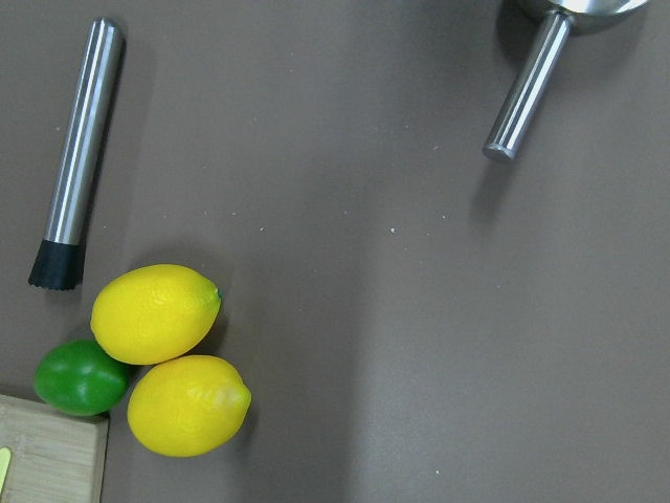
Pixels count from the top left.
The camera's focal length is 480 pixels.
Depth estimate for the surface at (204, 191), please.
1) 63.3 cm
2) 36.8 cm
2)
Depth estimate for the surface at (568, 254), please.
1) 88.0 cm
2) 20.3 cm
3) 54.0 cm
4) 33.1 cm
4)
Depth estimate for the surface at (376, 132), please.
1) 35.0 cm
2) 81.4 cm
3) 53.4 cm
1)
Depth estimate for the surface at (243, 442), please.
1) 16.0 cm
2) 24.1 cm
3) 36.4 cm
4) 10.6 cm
3)
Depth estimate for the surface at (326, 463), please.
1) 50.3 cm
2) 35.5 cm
2)
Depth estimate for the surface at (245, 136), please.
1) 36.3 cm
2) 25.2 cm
1)
